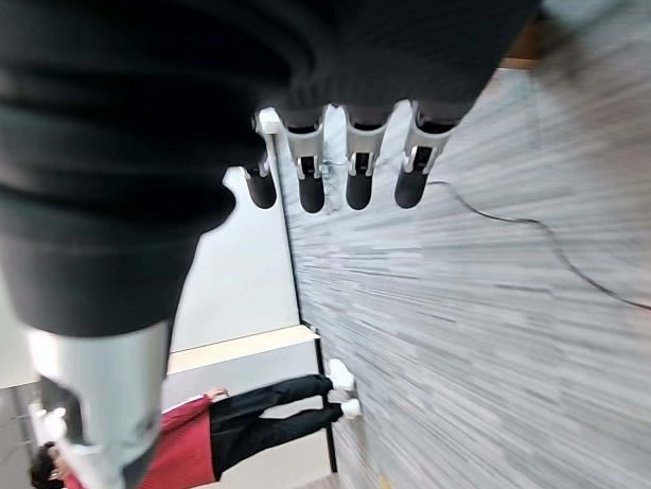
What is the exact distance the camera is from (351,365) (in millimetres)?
1810

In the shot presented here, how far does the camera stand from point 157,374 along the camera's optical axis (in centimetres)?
7.9

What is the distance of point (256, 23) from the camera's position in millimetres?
52

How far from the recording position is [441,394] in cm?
115.1

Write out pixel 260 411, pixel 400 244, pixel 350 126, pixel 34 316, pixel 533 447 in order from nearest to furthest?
pixel 34 316
pixel 350 126
pixel 533 447
pixel 400 244
pixel 260 411

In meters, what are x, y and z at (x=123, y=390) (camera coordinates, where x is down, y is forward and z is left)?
(0.033, 0.071, 0.045)

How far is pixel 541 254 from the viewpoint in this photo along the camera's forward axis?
773 millimetres

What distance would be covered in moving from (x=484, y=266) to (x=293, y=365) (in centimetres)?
158.7

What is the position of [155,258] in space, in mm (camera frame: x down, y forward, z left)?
(3, 61, 32)

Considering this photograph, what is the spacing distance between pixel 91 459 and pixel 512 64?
0.85 meters

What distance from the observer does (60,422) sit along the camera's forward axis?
7.0cm

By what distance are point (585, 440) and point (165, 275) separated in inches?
38.91

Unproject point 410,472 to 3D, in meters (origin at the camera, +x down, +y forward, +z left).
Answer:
(0.978, 1.407, -0.366)

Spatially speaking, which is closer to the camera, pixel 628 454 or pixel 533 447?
pixel 628 454

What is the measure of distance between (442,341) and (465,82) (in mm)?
1145

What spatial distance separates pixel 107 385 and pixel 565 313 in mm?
884

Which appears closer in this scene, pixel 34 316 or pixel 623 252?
pixel 34 316

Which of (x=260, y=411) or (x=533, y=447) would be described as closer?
(x=533, y=447)

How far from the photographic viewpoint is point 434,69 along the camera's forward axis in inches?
2.96

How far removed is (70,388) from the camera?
0.218 ft

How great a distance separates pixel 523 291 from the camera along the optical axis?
2.702 ft

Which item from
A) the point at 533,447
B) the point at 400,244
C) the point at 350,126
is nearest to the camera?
the point at 350,126
